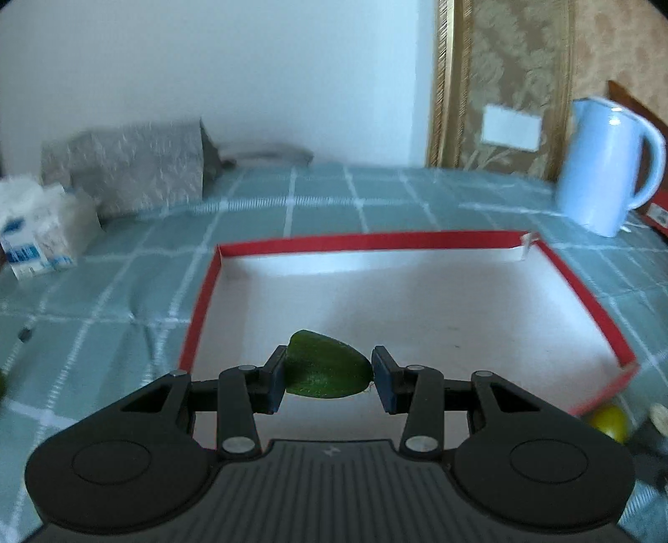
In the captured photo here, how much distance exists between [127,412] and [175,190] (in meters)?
0.396

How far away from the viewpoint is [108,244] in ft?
1.070

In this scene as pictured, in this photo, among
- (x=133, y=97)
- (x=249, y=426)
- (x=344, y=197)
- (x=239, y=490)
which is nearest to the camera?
(x=239, y=490)

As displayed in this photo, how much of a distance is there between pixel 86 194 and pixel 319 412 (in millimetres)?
401

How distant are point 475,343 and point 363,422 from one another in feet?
0.352

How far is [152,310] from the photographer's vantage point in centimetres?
23.7

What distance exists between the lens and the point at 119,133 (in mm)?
332

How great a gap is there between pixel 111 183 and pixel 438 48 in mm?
632

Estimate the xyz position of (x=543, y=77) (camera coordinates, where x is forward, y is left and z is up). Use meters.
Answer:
(0.503, -0.511, 0.486)

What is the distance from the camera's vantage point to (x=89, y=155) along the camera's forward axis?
0.328 metres

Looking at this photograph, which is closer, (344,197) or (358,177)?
(344,197)

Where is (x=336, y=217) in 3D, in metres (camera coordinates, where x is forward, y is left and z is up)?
(0.375, -0.006, 0.074)

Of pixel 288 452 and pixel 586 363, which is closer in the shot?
pixel 288 452

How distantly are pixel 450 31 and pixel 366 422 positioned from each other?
67.6 cm

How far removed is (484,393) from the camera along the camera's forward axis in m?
0.079

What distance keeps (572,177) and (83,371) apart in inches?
27.73

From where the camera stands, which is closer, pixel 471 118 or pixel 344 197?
pixel 344 197

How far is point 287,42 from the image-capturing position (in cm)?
52.6

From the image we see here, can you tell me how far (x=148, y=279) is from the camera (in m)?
0.272

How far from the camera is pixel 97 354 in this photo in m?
0.193

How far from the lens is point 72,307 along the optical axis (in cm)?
23.2

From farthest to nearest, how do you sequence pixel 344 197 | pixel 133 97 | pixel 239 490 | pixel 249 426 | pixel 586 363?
pixel 133 97
pixel 344 197
pixel 586 363
pixel 249 426
pixel 239 490

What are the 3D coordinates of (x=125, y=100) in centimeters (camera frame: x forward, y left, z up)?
(53.4, 49.0, 42.6)
